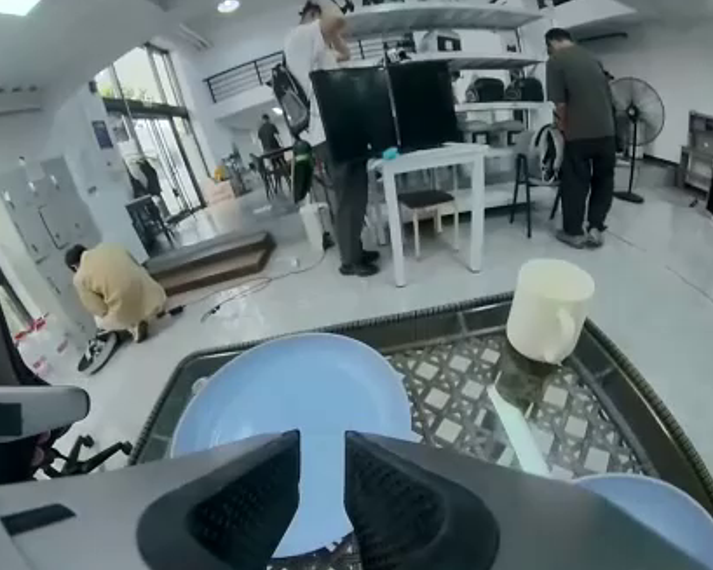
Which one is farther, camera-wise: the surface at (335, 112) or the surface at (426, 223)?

surface at (426, 223)

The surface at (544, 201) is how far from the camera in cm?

247

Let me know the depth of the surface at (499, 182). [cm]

263

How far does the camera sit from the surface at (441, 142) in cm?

140

